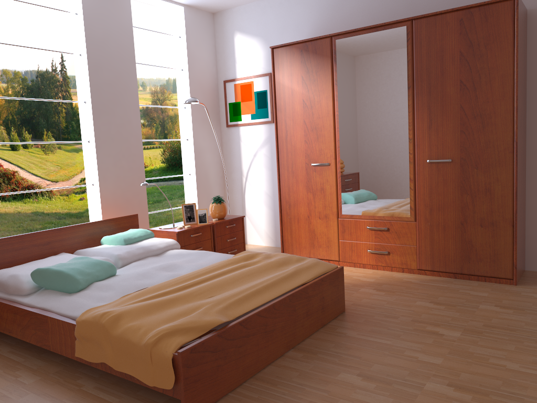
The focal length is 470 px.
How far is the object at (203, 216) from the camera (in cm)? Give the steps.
Endpoints: (202, 209), (202, 224)
Physical span ~ 13.8 cm
Apparent span = 224 - 209 = 15 px
Depth = focal length * physical span / apparent span = 470 * 13.8 / 15 = 432.4 cm
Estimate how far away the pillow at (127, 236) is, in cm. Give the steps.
Endpoints: (101, 244), (151, 231)
Physical span ~ 41.5 cm
Apparent span = sqrt((151 - 101)**2 + (244 - 231)**2) = 52 px
Depth = focal length * physical span / apparent span = 470 * 41.5 / 52 = 375.1 cm
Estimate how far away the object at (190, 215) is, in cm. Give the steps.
Endpoints: (188, 203), (191, 225)
Physical span ~ 19.6 cm
Apparent span = sqrt((191 - 188)**2 + (225 - 203)**2) = 22 px
Depth = focal length * physical span / apparent span = 470 * 19.6 / 22 = 418.7 cm
